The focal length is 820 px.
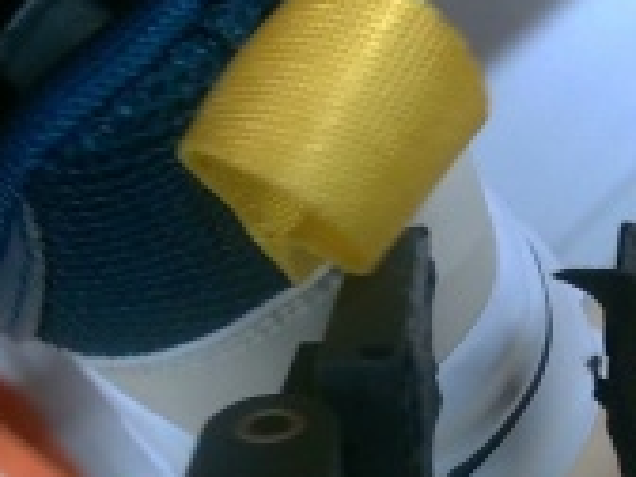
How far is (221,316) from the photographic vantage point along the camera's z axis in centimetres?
11.3

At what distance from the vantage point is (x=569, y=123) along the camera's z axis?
0.18m

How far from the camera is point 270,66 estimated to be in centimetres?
10.6

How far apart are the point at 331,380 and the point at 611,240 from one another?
0.352ft

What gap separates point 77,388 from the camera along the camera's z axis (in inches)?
7.04

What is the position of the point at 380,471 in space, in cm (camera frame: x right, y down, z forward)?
(0.6, 2.3, 8.0)

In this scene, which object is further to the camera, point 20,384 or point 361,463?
point 20,384

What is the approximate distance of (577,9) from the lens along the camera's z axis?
0.20 metres

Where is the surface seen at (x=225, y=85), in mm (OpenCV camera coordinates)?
(-11, -19, 107)

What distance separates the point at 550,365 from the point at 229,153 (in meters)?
0.08

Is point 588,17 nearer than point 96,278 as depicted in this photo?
No

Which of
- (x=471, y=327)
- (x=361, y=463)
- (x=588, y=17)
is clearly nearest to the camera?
(x=361, y=463)

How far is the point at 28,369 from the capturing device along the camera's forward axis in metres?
0.18

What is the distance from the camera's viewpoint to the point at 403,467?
0.262 ft

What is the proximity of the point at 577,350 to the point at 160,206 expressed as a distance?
3.43 inches

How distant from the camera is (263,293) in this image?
4.21 inches

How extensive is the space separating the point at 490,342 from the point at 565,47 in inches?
3.60

